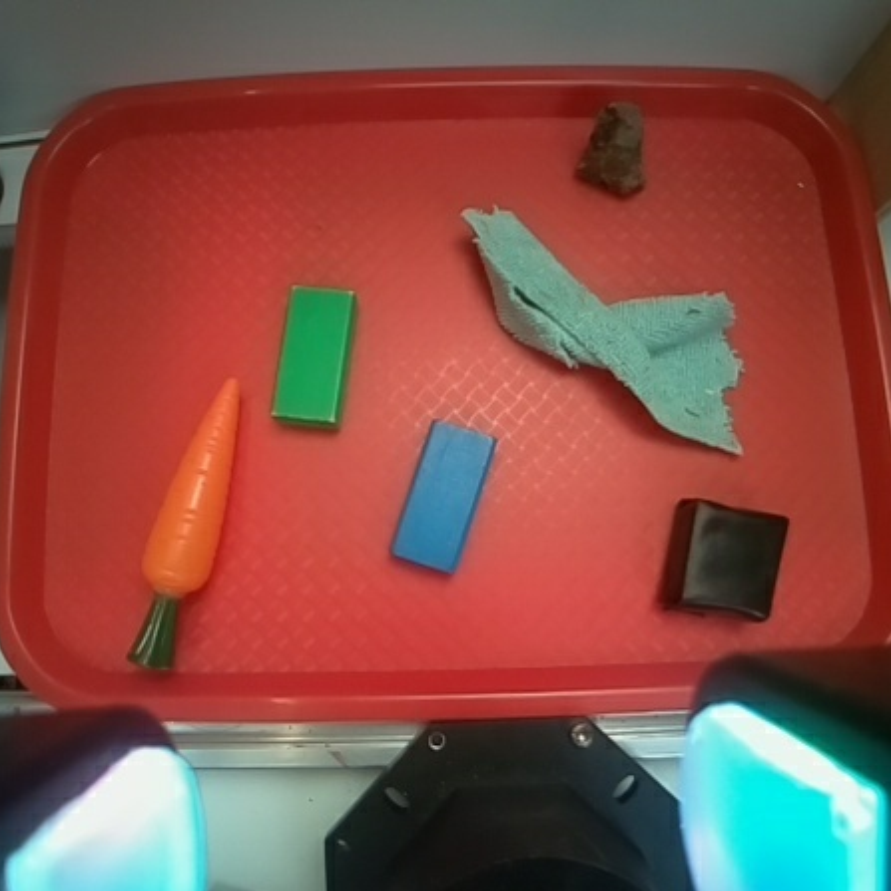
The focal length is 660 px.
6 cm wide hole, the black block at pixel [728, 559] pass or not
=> Yes.
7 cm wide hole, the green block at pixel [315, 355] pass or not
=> Yes.
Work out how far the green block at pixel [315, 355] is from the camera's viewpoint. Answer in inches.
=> 11.4
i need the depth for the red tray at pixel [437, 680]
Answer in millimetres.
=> 283
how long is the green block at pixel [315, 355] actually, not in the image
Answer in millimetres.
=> 62
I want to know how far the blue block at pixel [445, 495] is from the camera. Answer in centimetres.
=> 28.3
